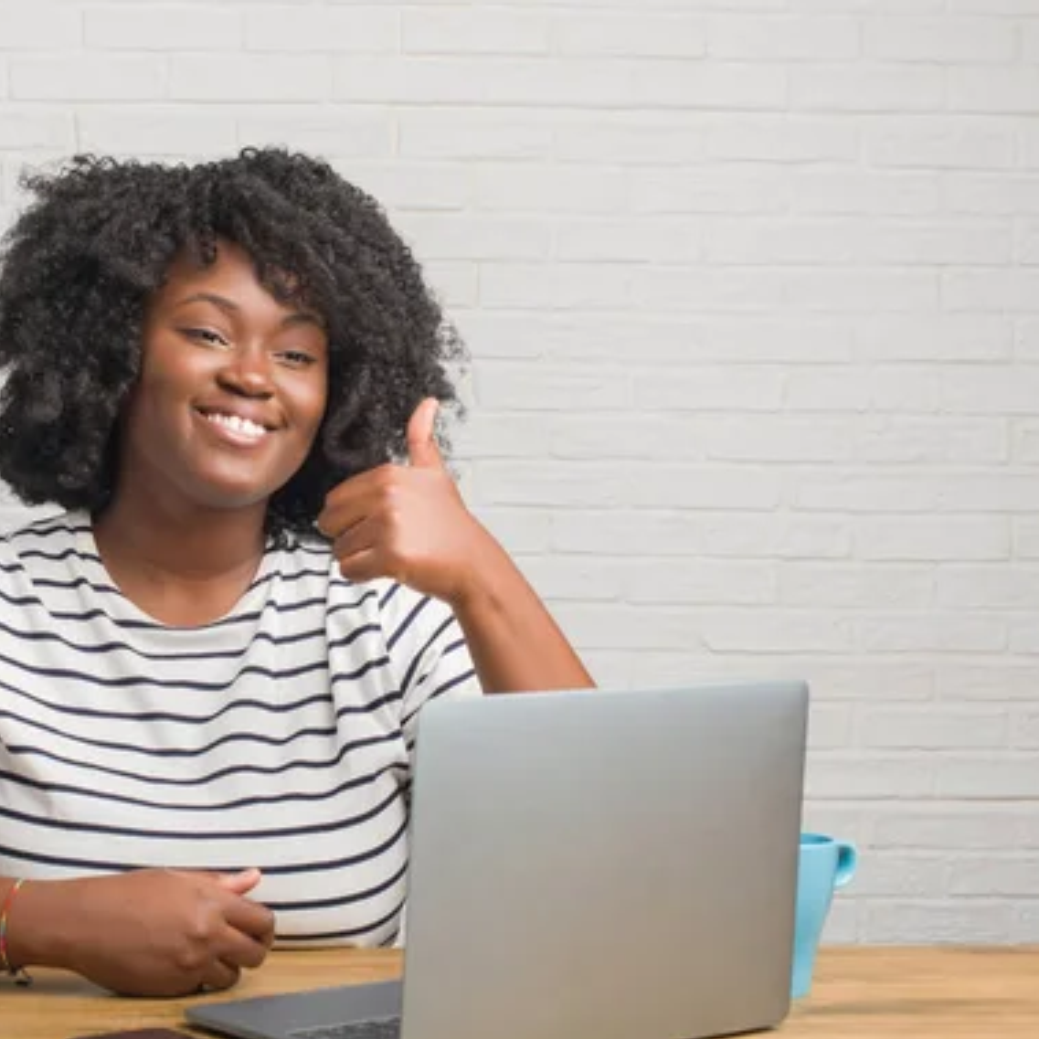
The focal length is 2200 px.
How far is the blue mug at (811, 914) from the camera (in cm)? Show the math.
Opposite edges: (818, 833), (805, 996)
Physical size ≈ 11.0 cm
Apparent size = √((818 - 805)² + (996 - 833)²) = 164 px
Distance from the camera = focal length × physical size / apparent size = 2200 × 11.0 / 164 = 147.6 cm
